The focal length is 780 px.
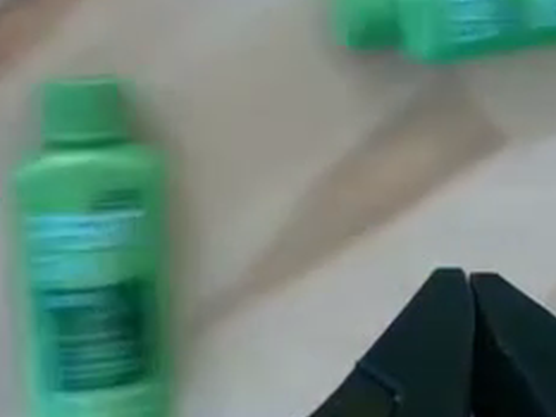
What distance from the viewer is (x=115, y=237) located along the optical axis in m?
0.206

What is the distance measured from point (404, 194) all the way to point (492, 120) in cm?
3.7

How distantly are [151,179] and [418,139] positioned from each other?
82mm

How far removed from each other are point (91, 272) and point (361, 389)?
0.483 feet

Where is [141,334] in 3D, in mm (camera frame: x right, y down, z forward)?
(-35, 33, 213)

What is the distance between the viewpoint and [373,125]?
0.765 feet

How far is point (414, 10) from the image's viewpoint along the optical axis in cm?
20.4

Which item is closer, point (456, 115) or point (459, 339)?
point (459, 339)

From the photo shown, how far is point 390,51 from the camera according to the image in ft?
0.750

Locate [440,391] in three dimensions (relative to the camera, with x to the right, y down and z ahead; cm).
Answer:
(1.4, 1.6, 6.8)

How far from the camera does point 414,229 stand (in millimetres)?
242

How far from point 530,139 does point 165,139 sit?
113 mm

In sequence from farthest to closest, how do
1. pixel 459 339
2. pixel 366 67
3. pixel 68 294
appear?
pixel 366 67 → pixel 68 294 → pixel 459 339

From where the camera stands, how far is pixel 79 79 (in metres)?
0.206

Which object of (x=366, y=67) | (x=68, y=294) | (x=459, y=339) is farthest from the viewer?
(x=366, y=67)

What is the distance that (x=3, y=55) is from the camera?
0.714 feet

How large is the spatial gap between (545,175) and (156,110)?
123 millimetres

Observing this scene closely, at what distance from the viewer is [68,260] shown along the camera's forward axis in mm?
206

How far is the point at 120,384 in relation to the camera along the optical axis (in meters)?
0.213

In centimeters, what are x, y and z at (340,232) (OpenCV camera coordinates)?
(2.0, 0.7, 23.9)

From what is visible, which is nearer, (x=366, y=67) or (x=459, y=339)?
(x=459, y=339)

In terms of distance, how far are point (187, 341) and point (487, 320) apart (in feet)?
0.550

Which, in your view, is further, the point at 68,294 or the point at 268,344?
the point at 268,344
